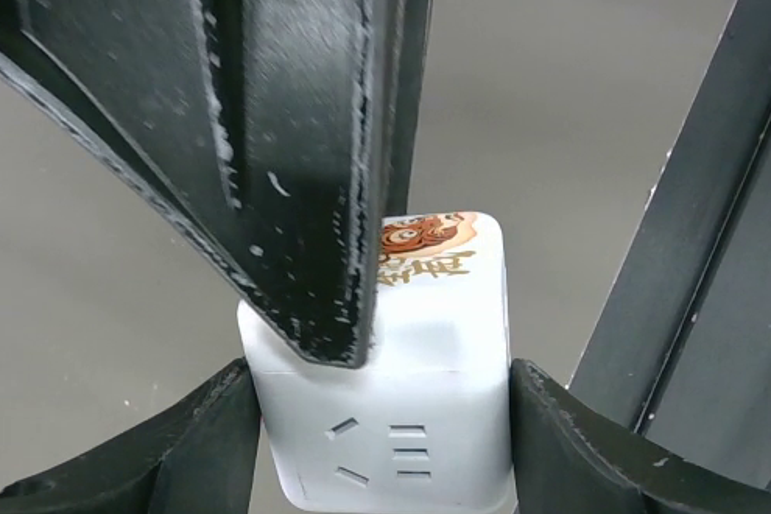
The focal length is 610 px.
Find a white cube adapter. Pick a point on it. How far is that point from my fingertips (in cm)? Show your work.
Where the fingertips would meet: pixel (384, 375), depth ≈ 14.9 cm
White cube adapter: pixel (388, 390), depth ≈ 12.5 cm
Ahead = object depth - fingertip depth = 12.5 - 14.9 = -2.4 cm
Right of the fingertips ≈ 0.1 cm
Down from the fingertips ≈ 0.0 cm
Total distance = √(ahead² + right² + down²) = √((-2.4)² + 0.1² + 0.0²) = 2.4 cm
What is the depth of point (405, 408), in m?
0.127
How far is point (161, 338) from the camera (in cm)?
36.0
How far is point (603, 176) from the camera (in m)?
0.316
